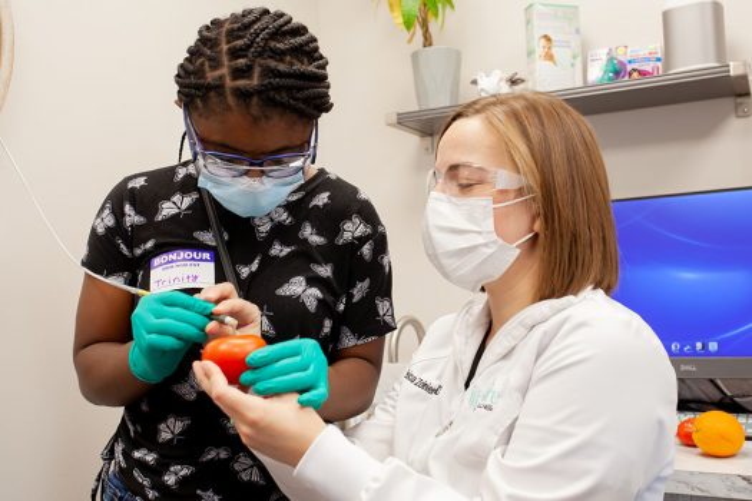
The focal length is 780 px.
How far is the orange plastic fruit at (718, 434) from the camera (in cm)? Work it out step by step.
Opposite edges: (692, 434), (745, 434)
Actual size ≈ 10.8 cm
Size in pixels = 745 - 692 = 53 px
Distance = focal length · actual size / size in pixels = 780 · 10.8 / 53 = 158.9 cm
